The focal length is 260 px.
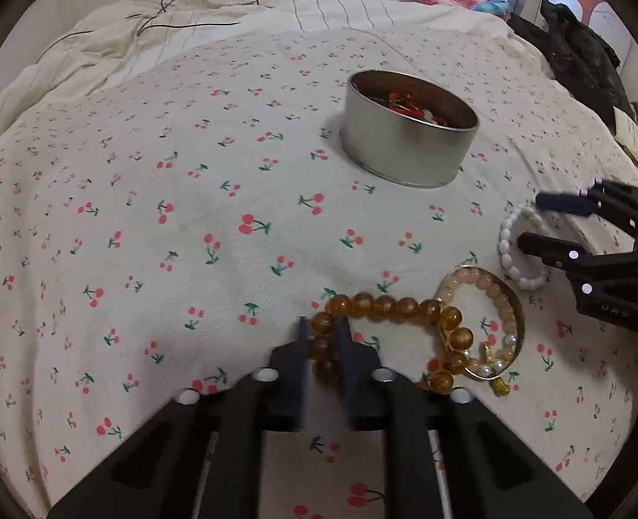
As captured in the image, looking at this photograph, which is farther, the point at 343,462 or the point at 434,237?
the point at 434,237

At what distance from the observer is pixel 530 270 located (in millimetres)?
134

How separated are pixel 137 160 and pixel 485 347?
0.270m

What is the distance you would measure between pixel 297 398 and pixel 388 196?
125 millimetres

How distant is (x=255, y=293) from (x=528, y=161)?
0.262m

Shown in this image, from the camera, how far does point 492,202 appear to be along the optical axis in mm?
156

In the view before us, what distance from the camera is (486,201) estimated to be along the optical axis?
6.14 inches

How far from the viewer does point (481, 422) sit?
0.051m

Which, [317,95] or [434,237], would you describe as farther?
[317,95]

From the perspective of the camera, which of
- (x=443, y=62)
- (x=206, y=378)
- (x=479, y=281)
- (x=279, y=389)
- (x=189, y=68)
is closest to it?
(x=279, y=389)

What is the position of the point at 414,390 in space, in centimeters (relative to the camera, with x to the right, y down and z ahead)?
(2.9, 4.0, 6.7)

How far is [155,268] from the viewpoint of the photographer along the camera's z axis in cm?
13.1

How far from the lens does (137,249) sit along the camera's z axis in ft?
0.442

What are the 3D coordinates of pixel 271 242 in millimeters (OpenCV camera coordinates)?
(-25, -9, 137)

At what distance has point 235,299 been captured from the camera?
12.5 cm

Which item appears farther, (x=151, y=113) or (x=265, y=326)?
(x=151, y=113)

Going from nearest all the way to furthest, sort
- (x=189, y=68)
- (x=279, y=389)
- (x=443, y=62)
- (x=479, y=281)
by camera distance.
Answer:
(x=279, y=389) → (x=479, y=281) → (x=189, y=68) → (x=443, y=62)

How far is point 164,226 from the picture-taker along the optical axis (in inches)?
5.50

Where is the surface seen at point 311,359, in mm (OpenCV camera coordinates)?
(-3, 45, 110)

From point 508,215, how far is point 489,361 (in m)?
0.110

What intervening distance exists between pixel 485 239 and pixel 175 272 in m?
0.191

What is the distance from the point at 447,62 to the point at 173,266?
1.466 feet

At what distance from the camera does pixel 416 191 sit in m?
0.156
